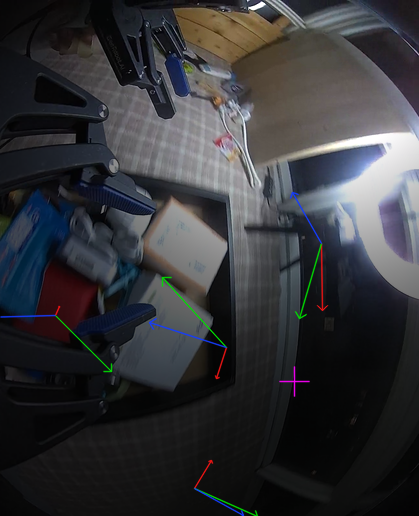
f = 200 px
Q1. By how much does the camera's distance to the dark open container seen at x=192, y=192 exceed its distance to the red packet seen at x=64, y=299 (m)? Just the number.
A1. 0.119

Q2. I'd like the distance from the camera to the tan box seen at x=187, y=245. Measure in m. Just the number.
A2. 0.250

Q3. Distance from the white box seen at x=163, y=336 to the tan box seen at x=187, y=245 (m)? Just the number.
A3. 0.115

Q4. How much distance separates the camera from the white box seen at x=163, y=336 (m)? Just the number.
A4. 0.217

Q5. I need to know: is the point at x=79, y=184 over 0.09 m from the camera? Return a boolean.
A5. false

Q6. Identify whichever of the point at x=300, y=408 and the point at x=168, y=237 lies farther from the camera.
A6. point at x=300, y=408

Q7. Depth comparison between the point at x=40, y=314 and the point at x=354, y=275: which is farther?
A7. point at x=354, y=275

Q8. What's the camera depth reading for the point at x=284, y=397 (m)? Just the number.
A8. 0.416

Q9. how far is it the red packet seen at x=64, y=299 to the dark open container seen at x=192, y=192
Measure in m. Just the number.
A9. 0.212

